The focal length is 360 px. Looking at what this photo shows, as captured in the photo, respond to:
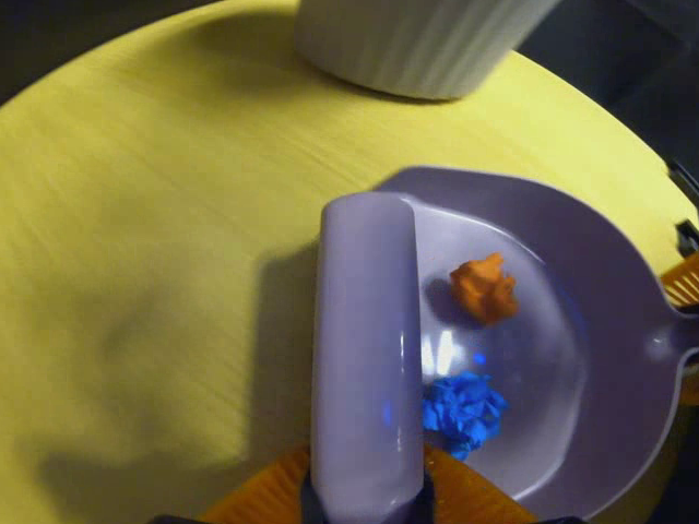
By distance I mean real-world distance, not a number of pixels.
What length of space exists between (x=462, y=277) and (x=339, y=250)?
0.257 feet

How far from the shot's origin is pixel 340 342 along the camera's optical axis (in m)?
0.109

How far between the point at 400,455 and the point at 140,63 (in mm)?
359

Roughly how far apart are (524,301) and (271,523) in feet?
0.613

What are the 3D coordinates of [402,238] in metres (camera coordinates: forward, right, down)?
(0.129, 0.020, -0.010)

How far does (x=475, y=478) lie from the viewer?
9.1 centimetres

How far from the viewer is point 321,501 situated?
0.082 metres

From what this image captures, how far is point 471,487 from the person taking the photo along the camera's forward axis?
0.085m

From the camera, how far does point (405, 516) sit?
0.079m

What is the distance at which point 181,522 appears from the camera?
5.7 centimetres

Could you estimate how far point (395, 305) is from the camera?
114 mm

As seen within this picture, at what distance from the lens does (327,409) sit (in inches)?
3.86

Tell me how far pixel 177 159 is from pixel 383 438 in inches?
7.77

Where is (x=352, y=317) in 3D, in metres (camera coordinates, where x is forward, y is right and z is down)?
(0.113, 0.001, 0.020)

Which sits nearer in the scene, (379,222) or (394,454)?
(394,454)

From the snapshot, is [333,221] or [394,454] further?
[333,221]

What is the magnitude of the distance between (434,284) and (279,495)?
141 millimetres

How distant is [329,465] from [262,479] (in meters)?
0.027

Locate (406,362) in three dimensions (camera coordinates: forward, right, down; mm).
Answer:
(106, 18, 36)

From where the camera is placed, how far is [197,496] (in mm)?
118
